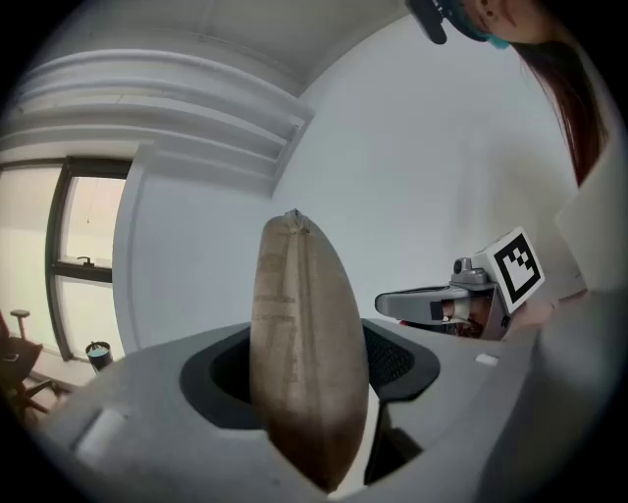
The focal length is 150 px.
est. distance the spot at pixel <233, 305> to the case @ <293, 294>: 42.5 inches
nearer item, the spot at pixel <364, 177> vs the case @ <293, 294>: The case @ <293, 294>
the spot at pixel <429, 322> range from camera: 4.6 inches
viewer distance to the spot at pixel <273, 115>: 30.0 inches
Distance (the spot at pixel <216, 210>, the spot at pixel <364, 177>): 36.0 inches
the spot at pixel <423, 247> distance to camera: 12.8 inches
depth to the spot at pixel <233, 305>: 36.6 inches
